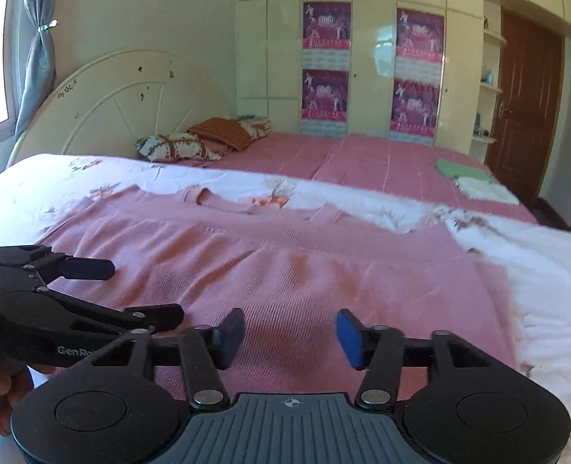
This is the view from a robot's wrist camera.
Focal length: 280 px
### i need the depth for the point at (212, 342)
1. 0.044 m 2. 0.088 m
2.

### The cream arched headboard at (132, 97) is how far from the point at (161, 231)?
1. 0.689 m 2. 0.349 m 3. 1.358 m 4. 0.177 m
3.

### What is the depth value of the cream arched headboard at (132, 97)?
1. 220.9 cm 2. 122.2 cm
2.

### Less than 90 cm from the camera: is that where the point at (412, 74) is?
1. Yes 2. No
2.

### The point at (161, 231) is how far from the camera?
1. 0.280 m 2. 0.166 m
1.

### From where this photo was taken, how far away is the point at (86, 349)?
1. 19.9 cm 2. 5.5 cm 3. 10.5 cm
3.

